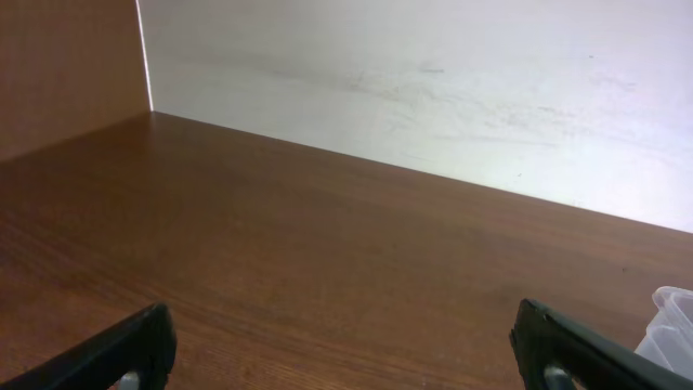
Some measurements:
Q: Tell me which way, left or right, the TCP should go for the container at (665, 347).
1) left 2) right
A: 2
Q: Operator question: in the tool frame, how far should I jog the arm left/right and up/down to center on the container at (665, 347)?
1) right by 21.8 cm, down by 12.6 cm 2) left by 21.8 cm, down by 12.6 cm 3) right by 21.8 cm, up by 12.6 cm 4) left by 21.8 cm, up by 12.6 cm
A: 1
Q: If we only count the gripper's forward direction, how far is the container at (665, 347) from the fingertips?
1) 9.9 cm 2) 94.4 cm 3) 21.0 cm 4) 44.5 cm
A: 1
